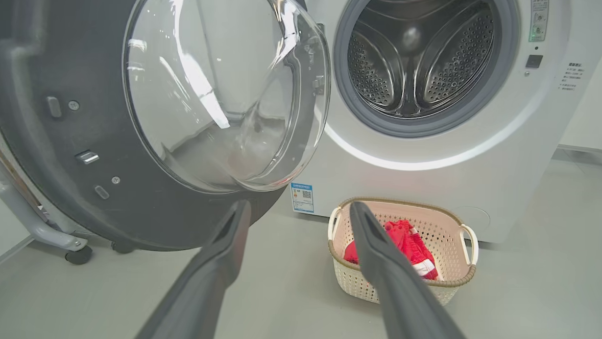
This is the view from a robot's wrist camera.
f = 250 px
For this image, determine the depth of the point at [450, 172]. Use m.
It's 0.54 m away.
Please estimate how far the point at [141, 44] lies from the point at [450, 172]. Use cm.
58 cm or so.
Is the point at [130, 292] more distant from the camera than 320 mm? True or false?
True
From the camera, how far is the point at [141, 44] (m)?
Looks like 0.22 m.
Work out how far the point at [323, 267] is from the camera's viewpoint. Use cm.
Estimated at 62 cm.
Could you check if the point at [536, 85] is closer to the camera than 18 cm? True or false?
False
